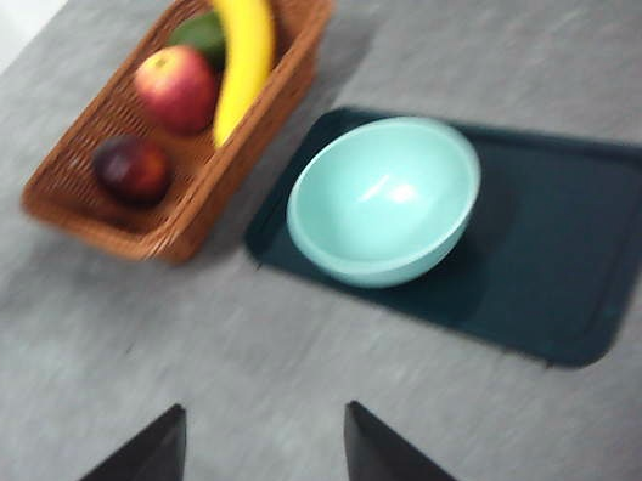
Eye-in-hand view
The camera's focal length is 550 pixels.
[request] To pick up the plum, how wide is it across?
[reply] around 2.7 inches
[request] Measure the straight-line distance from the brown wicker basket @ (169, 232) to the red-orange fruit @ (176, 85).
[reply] around 6.3 inches
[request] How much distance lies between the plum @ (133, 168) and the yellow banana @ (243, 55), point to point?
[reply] around 5.4 inches
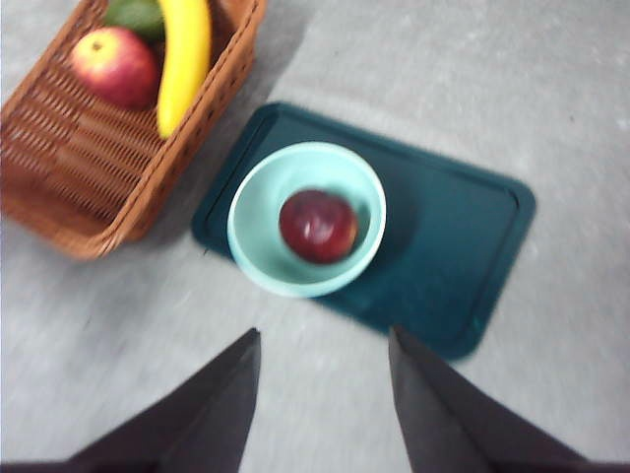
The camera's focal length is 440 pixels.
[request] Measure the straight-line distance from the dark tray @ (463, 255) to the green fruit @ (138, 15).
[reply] around 14.6 inches
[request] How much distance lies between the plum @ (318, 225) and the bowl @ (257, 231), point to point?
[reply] around 2.5 inches
